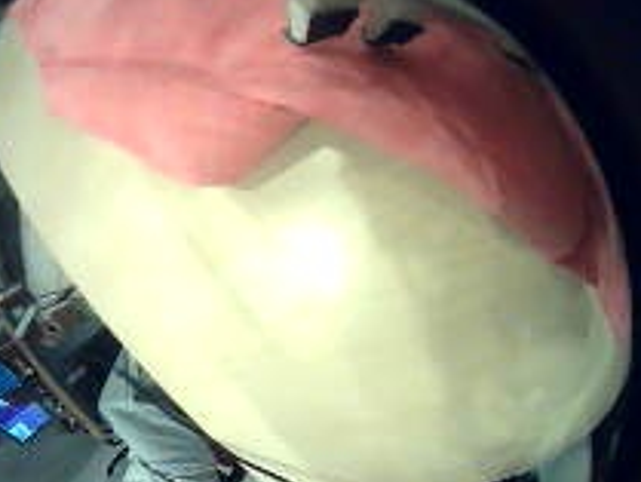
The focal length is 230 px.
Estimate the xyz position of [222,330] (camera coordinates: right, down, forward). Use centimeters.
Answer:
(-6.0, 5.5, 12.9)

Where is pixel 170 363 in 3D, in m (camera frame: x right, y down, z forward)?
(-0.130, 0.106, 0.153)

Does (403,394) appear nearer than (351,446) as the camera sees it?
Yes

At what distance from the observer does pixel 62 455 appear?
426mm

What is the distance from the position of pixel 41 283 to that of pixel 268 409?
139.05 inches

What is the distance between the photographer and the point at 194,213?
0.109 meters

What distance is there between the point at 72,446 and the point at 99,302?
2.346 meters

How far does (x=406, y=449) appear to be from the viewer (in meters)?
0.130

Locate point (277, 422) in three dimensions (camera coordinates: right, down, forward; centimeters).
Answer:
(-2.4, 14.3, 14.7)

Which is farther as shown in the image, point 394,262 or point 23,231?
point 23,231

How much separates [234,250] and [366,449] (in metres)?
0.177

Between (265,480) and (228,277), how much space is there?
0.307 m

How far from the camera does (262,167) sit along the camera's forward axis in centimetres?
9.9

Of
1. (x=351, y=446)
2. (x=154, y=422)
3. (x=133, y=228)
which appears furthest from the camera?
(x=154, y=422)

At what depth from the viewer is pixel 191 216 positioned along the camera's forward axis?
4.32 inches

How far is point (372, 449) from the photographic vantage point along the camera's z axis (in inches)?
5.37

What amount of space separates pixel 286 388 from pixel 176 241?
0.120 meters

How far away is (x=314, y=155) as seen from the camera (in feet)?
0.313

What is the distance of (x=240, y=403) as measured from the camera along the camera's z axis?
15.0 centimetres

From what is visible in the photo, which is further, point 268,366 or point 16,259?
point 16,259

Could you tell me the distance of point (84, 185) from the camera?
0.368ft

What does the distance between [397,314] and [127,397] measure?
2.794 ft

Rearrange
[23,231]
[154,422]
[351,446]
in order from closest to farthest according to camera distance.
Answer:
[351,446], [154,422], [23,231]
